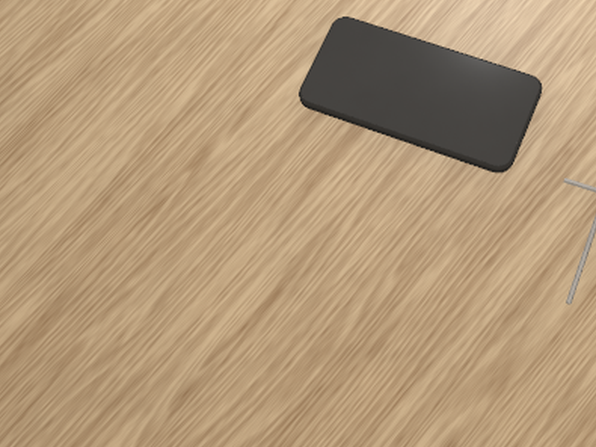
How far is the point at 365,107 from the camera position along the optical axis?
2.104 ft

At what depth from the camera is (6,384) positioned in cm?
61.4

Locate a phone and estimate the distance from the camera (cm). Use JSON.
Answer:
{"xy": [421, 94], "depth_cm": 63.9}

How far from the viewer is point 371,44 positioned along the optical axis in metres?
0.659

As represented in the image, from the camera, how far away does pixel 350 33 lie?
2.179 ft

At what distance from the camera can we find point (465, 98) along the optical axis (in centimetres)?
63.4
